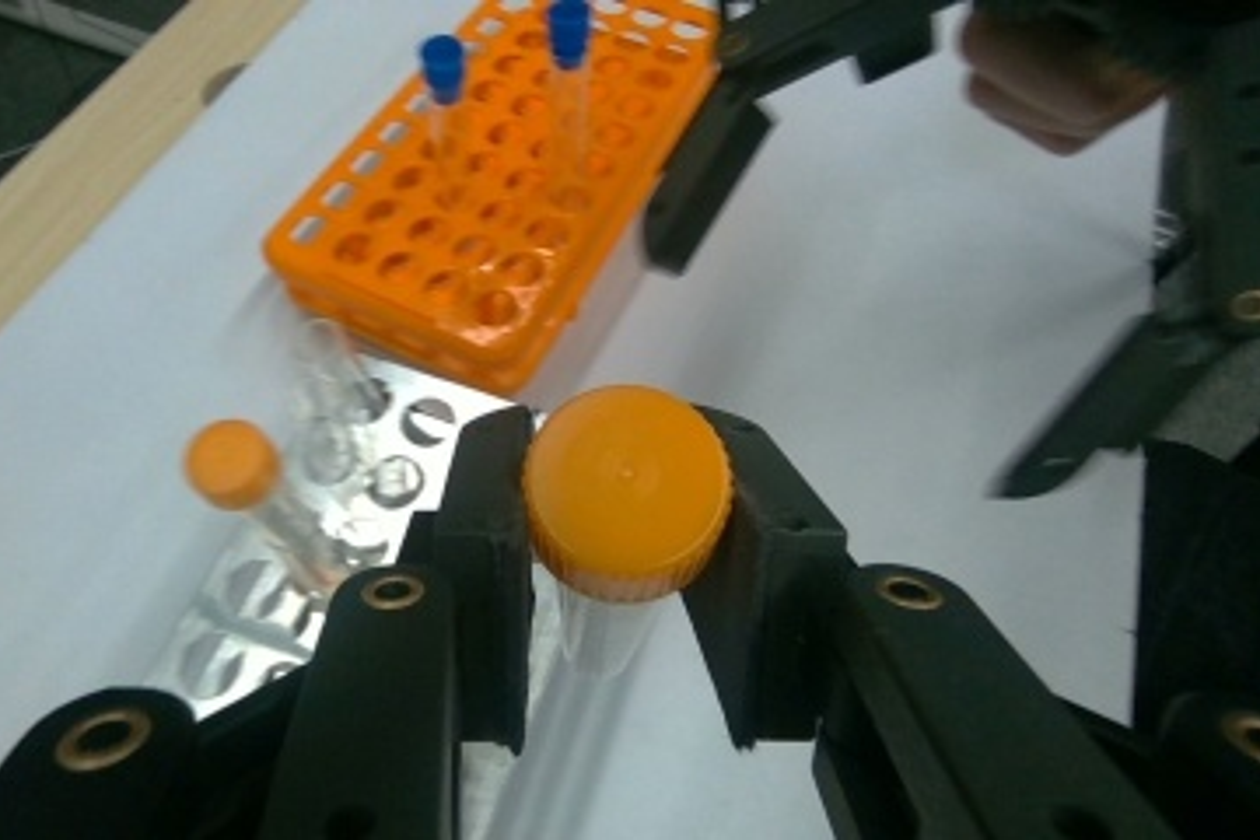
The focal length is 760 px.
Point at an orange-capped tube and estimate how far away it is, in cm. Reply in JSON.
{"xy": [628, 502], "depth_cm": 8.2}
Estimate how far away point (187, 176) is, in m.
0.407
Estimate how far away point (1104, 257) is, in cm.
37.3
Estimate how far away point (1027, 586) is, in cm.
29.7
